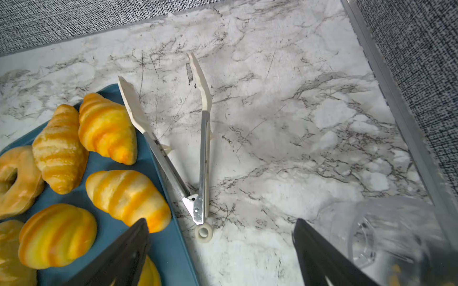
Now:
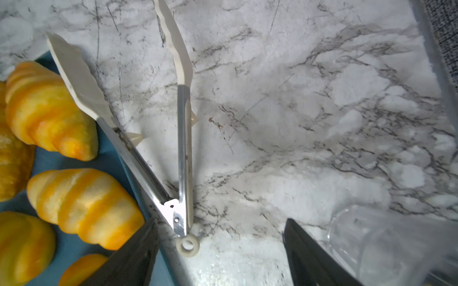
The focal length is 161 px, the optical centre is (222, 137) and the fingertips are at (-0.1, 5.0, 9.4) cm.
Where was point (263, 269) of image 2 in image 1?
[264, 256]
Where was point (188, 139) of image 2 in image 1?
[208, 149]
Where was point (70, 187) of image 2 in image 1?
[120, 181]
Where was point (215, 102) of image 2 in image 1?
[227, 124]
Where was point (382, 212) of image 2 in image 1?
[359, 211]
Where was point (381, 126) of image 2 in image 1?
[352, 143]
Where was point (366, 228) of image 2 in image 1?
[346, 222]
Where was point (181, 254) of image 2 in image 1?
[198, 241]
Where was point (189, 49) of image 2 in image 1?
[209, 87]
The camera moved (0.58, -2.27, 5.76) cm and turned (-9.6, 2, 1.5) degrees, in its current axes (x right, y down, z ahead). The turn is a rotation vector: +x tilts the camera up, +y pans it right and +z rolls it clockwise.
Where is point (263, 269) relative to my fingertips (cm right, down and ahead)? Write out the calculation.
Match in image 1: (264, 256)
Lens distortion: small
Without the rotation = (264, 256) rotated by (9.6, -2, -1.5) degrees = (257, 217)
Disparity in y = 217 - 269 = -52 px
Pixels from centre = 217 - 137 = 80 px
Depth = (focal length * move down - pixels from centre * move ahead) / disparity = (161 * (-2.27) - 80 * 5.76) / (-52) = (-365.47 - 460.8) / (-52) = -826.27 / (-52) = 15.9 cm
Right of the camera: about 4.1 cm
Down from the camera: about 12.3 cm
From the fingertips = (right, down, depth) - fingertips = (4.1, 12.3, 15.9) - (-0.1, 5.0, 9.4) = (4.2, 7.3, 6.5) cm
Between the fingers? no
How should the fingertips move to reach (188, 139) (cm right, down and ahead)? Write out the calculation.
Match in image 1: (208, 149)
Lens distortion: small
Without the rotation = (208, 149) rotated by (9.6, -2, -1.5) degrees = (202, 122)
Disparity in y = 122 - 139 = -17 px
Pixels from centre = 122 - 137 = -15 px
Depth = (focal length * move down - pixels from centre * move ahead) / disparity = (161 * (-2.27) - (-15) * 5.76) / (-17) = (-365.47 - (-86.4)) / (-17) = -279.07 / (-17) = 16.4 cm
Right of the camera = (x - centre x) * depth / focal length = (188 - 222) * 16.4 / 161 = -3.5 cm
Down from the camera = (y - centre y) * depth / focal length = (139 - 137) * 16.4 / 161 = 0.2 cm
From the fingertips = (right, down, depth) - fingertips = (-3.5, 0.2, 16.4) - (-0.1, 5.0, 9.4) = (-3.4, -4.8, 7.0) cm
Between the fingers? no
